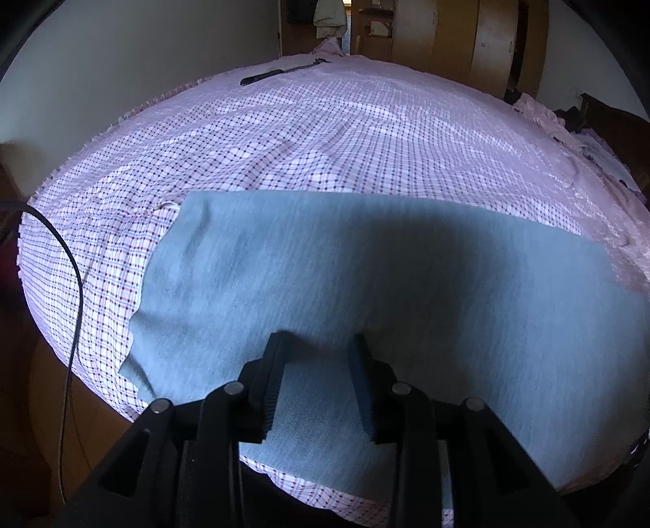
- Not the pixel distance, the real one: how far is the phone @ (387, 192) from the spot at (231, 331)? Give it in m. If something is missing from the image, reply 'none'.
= none
